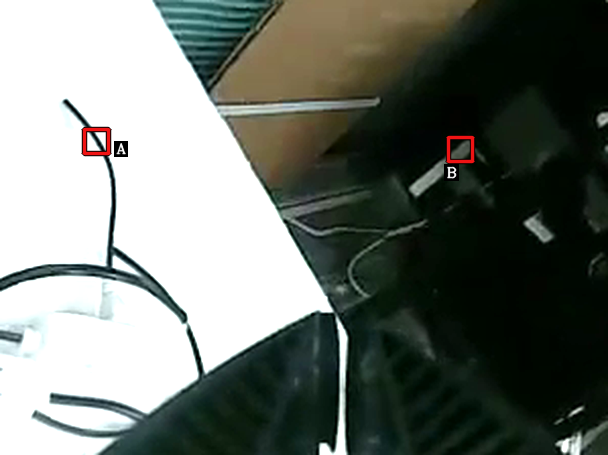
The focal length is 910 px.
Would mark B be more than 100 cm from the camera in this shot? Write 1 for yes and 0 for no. 1
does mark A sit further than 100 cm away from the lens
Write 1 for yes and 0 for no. 0
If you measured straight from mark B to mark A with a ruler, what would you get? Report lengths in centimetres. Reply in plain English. My estimate is 150.3 cm.
